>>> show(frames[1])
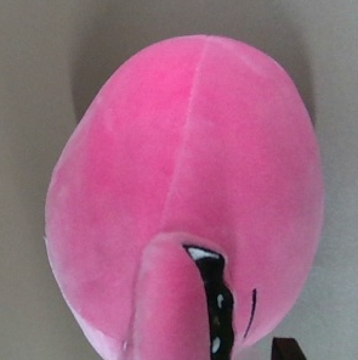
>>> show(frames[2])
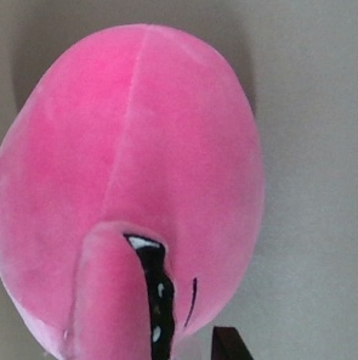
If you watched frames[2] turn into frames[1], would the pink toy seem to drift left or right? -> right
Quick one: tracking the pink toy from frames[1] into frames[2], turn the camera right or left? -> left
